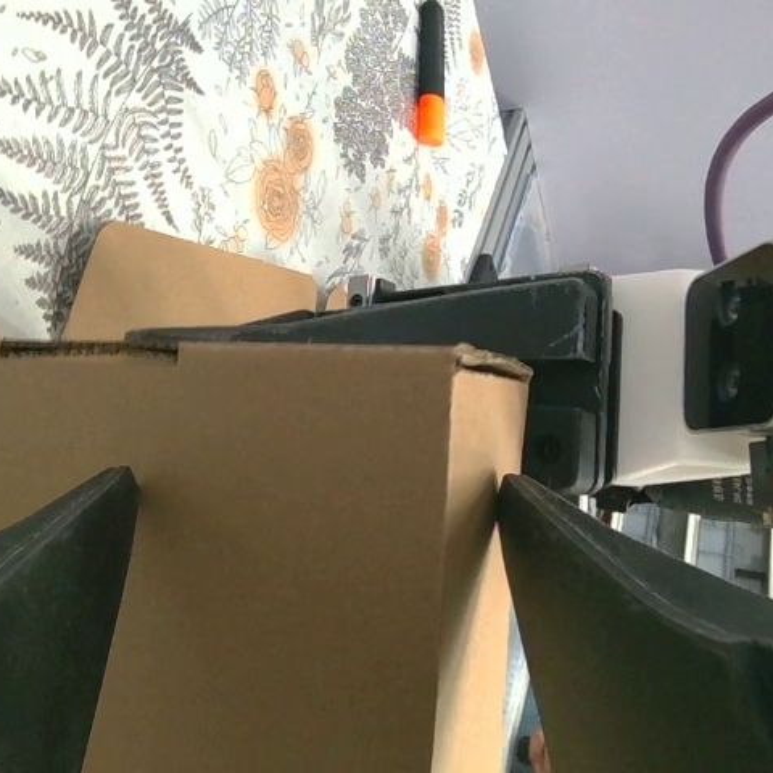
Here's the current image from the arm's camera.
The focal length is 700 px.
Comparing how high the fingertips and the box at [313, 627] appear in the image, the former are higher.
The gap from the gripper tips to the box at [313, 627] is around 3.4 centimetres.
